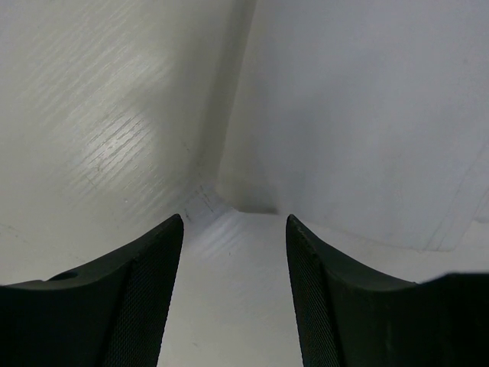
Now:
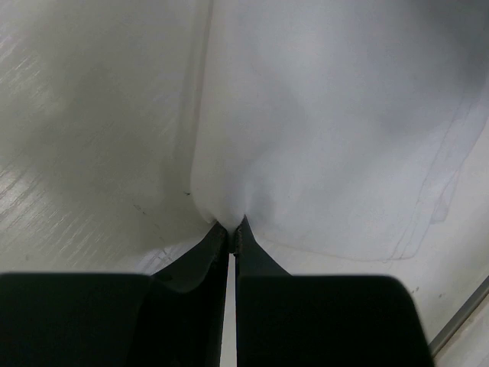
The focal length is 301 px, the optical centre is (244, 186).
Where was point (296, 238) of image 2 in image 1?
[321, 203]
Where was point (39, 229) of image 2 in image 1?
[109, 148]
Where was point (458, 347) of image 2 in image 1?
out of view
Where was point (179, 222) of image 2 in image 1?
[216, 165]
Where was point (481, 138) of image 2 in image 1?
out of view
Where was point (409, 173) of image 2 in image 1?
[456, 160]
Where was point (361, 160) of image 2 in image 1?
[400, 136]
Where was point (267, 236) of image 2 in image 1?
[294, 194]
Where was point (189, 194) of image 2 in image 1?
[228, 141]
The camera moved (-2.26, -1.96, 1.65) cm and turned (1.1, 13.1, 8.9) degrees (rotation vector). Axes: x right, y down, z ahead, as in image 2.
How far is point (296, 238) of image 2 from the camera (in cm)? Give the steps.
In image 1: (321, 203)
Lens distortion: small
Without the rotation = (321, 203) rotated by (-1.1, -13.1, -8.9) degrees = (253, 202)
Disparity in x = 253 - 296 = -43 px
Pixels from centre = 253 - 244 = 9 px
Depth = (focal length × move right - pixels from centre × move ahead) / disparity = (301 × (-2.26) - 9 × 1.65) / (-43) = (-680.26 - 14.85) / (-43) = -695.11 / (-43) = 16.2 cm
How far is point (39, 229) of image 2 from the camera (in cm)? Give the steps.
In image 1: (109, 148)
Lens distortion: small
Without the rotation = (109, 148) rotated by (-1.1, -13.1, -8.9) degrees = (11, 179)
Disparity in y = 179 - 229 = -50 px
Pixels from centre = 179 - 186 = -7 px
Depth = (focal length × move down - pixels from centre × move ahead) / disparity = (301 × (-1.96) - (-7) × 1.65) / (-50) = (-589.96 - (-11.55)) / (-50) = -578.41 / (-50) = 11.6 cm
